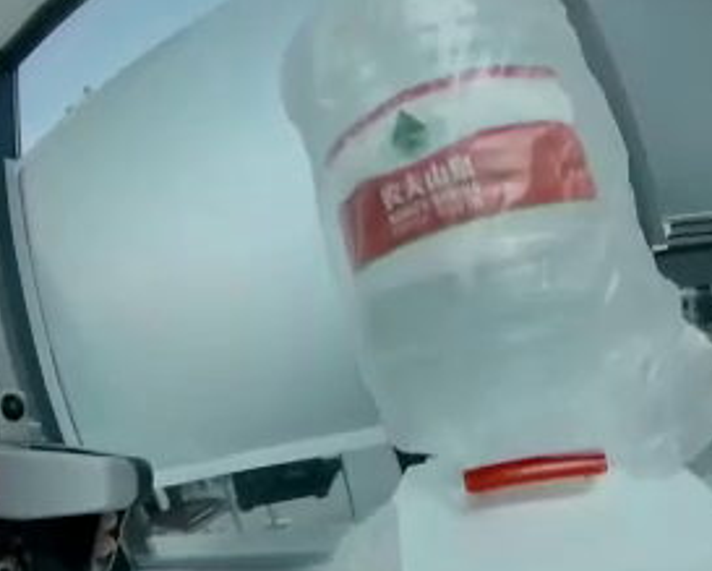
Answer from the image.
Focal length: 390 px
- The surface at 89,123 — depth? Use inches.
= 46.4
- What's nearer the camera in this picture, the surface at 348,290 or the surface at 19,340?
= surface at 348,290
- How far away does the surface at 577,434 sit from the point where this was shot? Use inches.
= 9.1
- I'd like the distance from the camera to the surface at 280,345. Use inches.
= 37.4
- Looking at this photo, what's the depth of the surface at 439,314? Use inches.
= 10.5
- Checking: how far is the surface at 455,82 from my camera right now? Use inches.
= 10.3
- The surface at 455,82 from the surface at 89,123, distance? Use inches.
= 52.9
